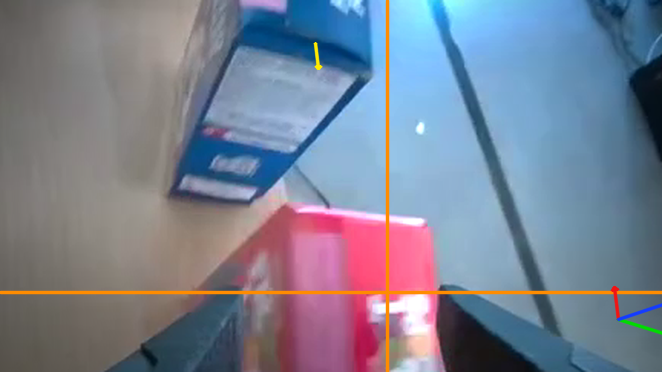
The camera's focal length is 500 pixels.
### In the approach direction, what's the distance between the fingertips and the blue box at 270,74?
Projected onto the approach axis, the distance from the fingertips to the blue box at 270,74 comes to 5.9cm.

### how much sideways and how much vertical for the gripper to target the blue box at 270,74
In the wrist camera view, aligning the jaws with the blue box at 270,74 takes a move of 2.0cm left and 4.5cm up.

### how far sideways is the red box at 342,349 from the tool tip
Compared with the fingertips, the red box at 342,349 sits off to the side by 0.3cm left.

